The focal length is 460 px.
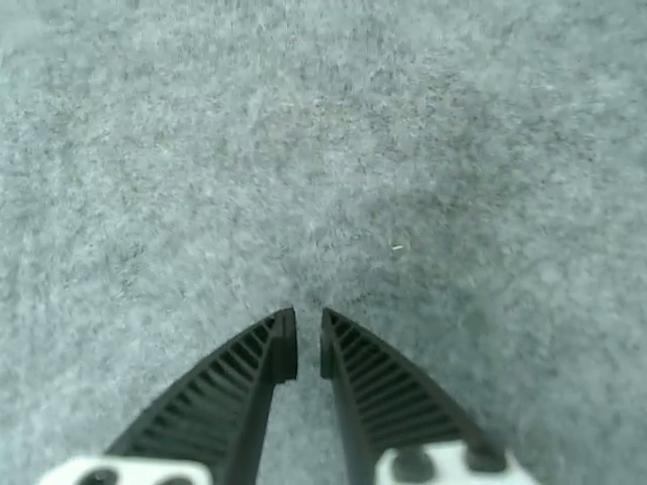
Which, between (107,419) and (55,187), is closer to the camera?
(107,419)

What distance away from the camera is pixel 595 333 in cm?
15.0

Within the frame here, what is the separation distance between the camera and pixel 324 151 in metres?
0.174

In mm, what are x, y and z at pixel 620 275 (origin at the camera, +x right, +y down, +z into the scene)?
(101, 11, 155)

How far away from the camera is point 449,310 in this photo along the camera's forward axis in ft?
0.507

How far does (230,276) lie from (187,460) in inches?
3.52

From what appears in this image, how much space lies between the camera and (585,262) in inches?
6.18

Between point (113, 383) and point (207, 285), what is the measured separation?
4.4cm

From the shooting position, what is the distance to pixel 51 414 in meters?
0.151

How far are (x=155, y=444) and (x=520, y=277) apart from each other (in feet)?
0.412

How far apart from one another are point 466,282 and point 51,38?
198 millimetres

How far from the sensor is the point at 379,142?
0.571 feet

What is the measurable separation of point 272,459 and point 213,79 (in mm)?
144

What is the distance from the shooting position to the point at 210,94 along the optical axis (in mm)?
184

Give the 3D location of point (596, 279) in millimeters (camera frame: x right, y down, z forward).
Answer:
(93, 12, 155)

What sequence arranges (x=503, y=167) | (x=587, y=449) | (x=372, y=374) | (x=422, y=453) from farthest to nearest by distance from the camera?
1. (x=503, y=167)
2. (x=587, y=449)
3. (x=372, y=374)
4. (x=422, y=453)

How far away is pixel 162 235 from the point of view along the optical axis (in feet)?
0.551

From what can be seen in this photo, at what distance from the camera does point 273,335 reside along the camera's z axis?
0.388 ft

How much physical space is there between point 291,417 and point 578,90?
161 millimetres

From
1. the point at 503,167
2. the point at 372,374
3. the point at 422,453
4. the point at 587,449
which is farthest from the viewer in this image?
the point at 503,167

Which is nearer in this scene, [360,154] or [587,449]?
[587,449]

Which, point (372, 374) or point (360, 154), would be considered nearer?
point (372, 374)

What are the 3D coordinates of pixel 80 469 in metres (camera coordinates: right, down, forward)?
(-0.038, 0.036, 0.073)
